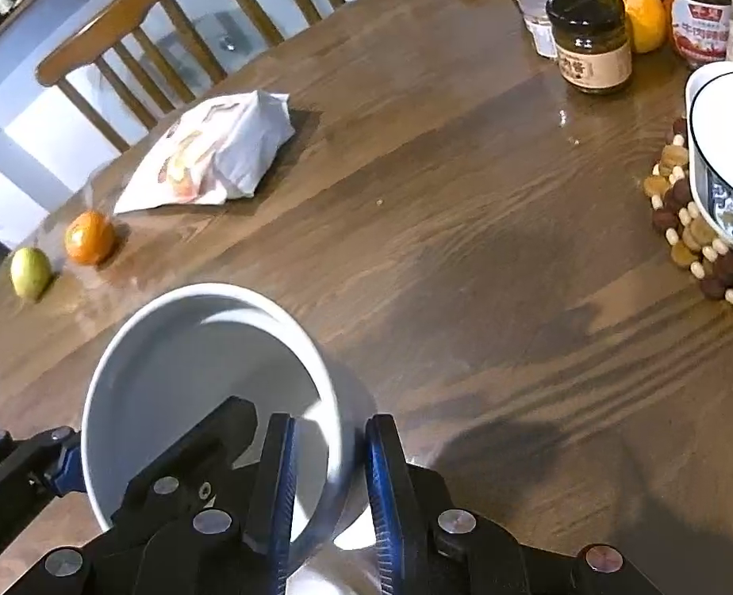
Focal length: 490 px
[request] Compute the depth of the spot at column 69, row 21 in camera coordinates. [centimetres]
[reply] ~104 cm
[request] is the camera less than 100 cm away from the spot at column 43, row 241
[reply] yes
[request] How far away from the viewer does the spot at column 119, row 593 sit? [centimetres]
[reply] ~6 cm
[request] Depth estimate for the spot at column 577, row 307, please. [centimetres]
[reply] ~25 cm
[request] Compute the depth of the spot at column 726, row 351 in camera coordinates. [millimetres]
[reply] ~205 mm
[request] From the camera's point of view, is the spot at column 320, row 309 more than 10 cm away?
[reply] yes
